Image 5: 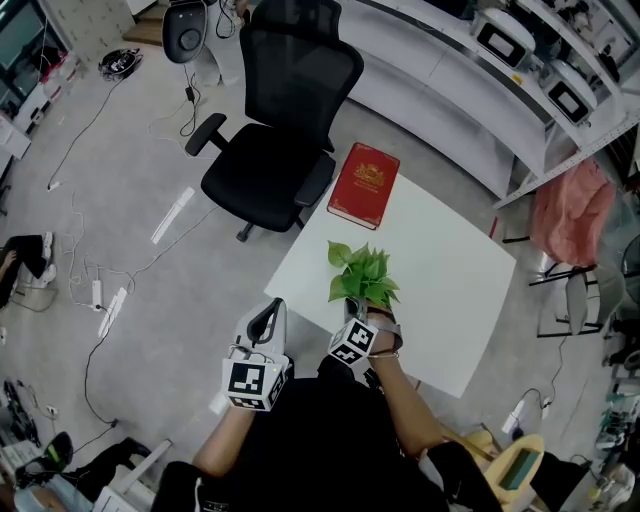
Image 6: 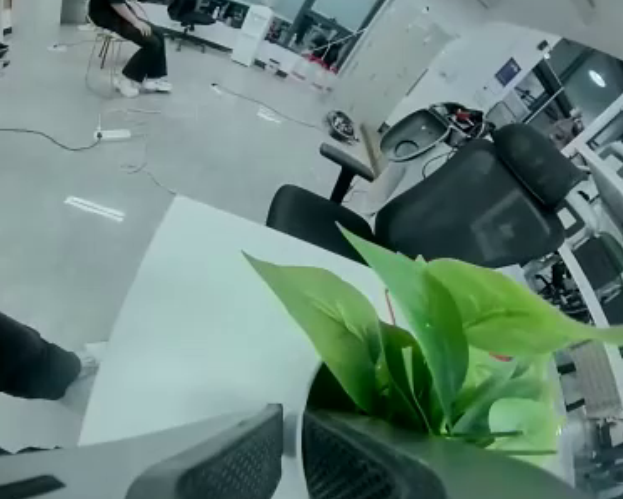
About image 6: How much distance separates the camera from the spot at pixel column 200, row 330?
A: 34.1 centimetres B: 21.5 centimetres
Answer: B
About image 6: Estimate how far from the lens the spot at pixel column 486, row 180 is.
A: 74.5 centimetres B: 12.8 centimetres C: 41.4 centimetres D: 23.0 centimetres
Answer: A
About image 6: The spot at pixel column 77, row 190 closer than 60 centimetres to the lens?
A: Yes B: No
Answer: B
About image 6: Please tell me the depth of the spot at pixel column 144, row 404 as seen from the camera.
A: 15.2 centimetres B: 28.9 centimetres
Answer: A
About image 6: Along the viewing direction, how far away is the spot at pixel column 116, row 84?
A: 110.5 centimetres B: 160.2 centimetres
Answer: B
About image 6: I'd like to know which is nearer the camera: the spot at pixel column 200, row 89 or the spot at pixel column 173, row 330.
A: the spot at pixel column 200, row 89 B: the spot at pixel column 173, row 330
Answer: B
